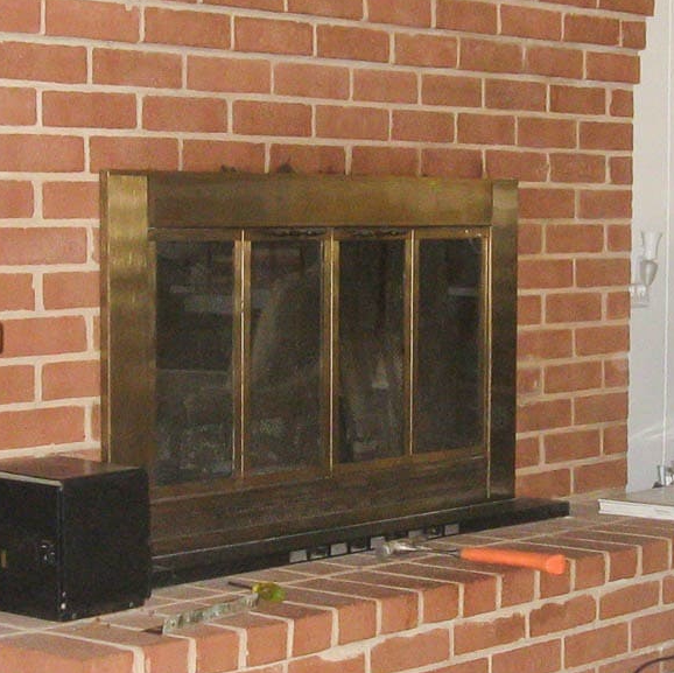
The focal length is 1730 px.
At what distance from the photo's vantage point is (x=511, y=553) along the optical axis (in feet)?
9.42

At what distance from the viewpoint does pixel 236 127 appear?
2.87m

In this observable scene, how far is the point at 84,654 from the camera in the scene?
7.48 ft

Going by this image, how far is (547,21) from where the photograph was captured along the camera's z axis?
3.41 metres

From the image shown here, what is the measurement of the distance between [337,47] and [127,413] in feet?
2.52

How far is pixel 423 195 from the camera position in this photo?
311 cm

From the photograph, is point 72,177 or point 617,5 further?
point 617,5

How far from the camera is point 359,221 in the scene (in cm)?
300

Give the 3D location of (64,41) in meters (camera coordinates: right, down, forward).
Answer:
(-0.41, -0.45, 2.62)

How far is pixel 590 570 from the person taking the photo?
299cm

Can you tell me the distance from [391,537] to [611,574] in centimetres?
39

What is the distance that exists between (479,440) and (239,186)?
784 mm

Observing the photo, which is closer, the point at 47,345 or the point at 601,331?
the point at 47,345

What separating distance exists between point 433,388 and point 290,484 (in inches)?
15.3

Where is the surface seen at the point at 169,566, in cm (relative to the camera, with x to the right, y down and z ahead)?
(-26, 36, 267)

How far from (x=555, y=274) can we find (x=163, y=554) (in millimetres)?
1134

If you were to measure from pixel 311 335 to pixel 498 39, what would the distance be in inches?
30.0

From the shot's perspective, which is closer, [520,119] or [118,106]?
[118,106]

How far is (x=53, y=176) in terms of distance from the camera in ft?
8.61

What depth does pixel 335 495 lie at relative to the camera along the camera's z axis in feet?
9.92

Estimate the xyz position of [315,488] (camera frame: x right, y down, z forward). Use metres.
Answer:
(-0.04, 0.26, 2.99)
